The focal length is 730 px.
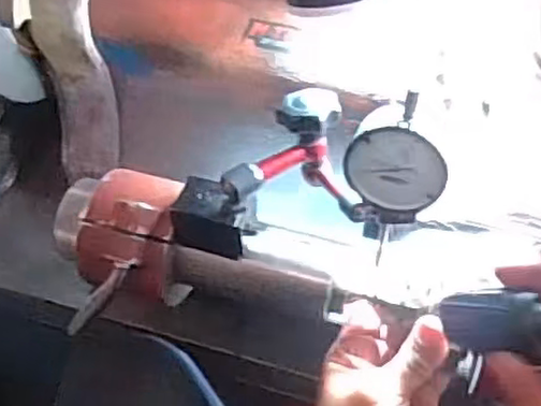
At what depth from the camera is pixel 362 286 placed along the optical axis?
45.2 cm

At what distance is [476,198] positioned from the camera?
0.61 meters

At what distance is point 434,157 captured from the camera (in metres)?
0.37

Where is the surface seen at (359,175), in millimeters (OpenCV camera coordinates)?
(49, -15, 396)

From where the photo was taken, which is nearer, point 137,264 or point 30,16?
point 137,264

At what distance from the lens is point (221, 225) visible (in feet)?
1.43

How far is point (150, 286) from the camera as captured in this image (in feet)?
1.52

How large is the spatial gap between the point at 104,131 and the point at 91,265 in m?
0.24

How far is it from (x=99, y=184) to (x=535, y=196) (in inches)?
13.60

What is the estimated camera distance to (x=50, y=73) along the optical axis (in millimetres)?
647

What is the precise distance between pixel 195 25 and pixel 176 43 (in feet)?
0.07

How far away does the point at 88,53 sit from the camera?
0.59 metres

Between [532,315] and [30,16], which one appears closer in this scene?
[532,315]

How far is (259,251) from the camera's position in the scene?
1.506 ft

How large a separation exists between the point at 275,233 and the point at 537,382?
20.6cm

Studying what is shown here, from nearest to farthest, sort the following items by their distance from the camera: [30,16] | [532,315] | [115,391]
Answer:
1. [532,315]
2. [115,391]
3. [30,16]

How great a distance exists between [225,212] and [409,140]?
126mm

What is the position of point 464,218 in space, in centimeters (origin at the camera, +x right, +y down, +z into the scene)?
(16.3, 1.3, 60.5)

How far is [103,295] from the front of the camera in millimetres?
457

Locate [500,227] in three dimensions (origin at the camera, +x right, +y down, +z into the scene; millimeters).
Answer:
(188, 20, 588)

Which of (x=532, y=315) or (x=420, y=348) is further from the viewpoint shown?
(x=420, y=348)

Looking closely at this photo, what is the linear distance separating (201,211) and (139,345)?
156 millimetres

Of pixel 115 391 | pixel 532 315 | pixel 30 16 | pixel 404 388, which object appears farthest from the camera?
pixel 30 16
